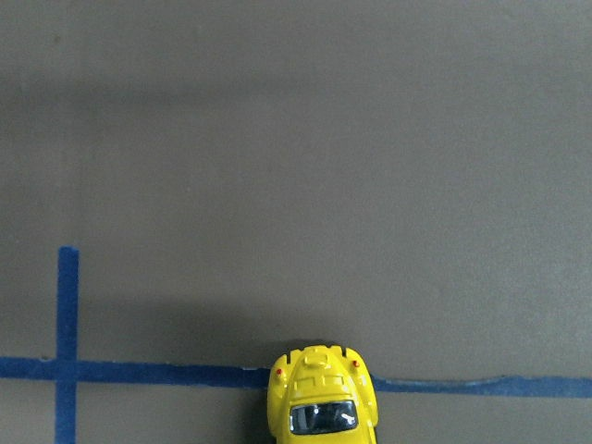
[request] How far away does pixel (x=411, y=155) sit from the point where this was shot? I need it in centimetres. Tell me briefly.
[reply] Estimated at 20.1 cm.
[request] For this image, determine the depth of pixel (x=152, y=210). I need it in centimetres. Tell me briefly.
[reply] Approximately 20.2 cm.
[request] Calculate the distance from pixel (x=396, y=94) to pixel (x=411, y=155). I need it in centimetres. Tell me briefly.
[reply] Around 3.0 cm, point to point.
